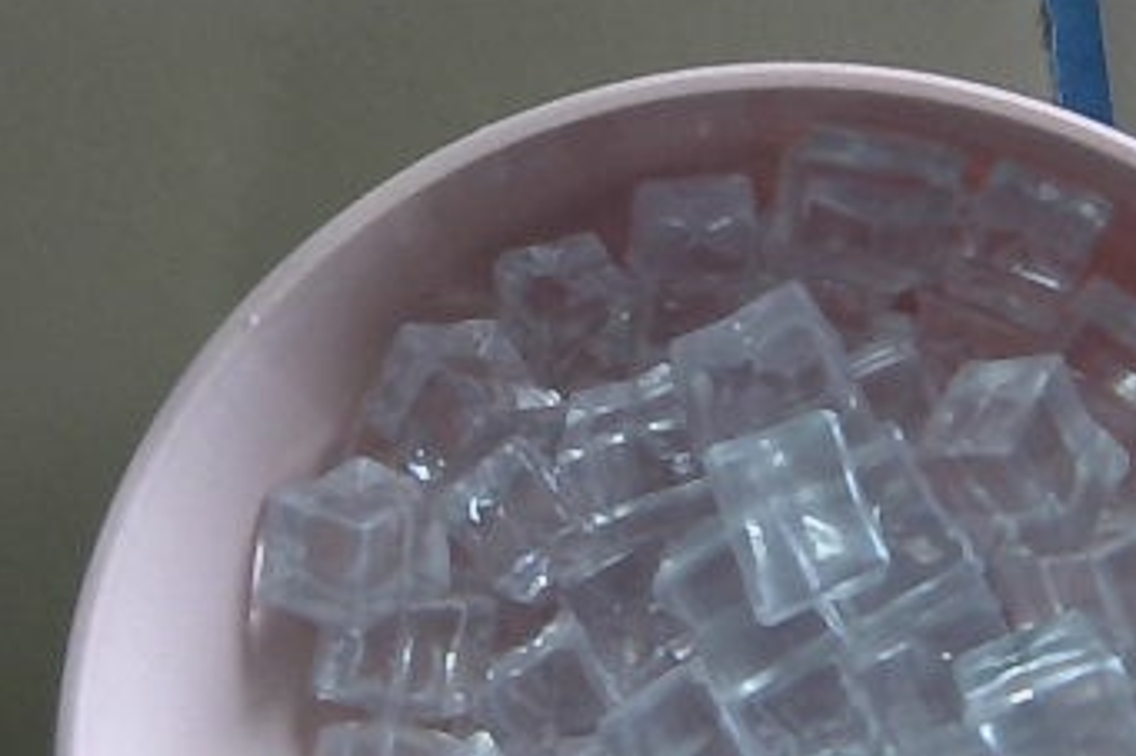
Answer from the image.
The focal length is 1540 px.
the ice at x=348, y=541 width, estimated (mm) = 31
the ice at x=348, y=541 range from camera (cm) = 25
